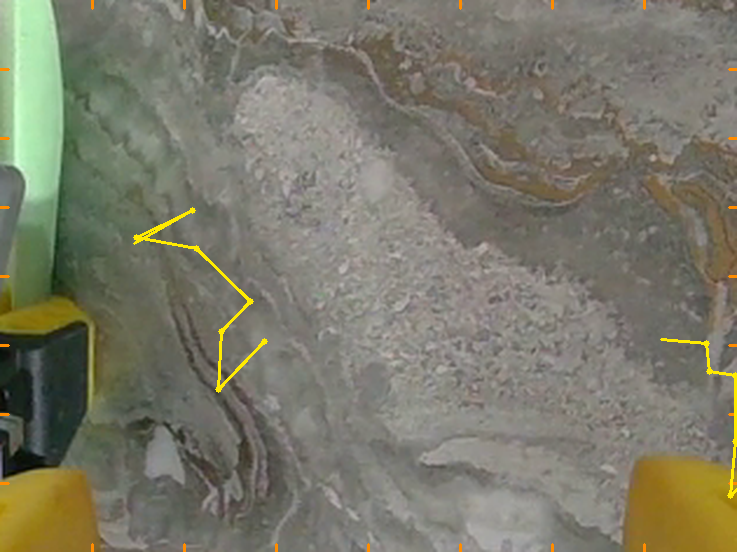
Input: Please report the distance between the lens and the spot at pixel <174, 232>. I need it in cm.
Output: 31.0 cm
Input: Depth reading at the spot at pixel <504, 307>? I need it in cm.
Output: 22.4 cm
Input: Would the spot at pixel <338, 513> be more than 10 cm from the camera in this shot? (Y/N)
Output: Y
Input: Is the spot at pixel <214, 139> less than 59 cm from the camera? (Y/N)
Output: Y
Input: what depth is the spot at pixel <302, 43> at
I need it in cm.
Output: 26.9 cm
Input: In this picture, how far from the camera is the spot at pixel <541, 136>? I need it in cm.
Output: 21.6 cm
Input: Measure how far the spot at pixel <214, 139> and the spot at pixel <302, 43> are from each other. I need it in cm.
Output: 4.8 cm
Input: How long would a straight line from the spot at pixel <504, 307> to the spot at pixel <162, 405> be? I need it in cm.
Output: 14.0 cm
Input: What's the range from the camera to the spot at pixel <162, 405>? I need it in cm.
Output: 31.3 cm
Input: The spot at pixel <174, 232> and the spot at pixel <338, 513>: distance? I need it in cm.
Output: 11.0 cm
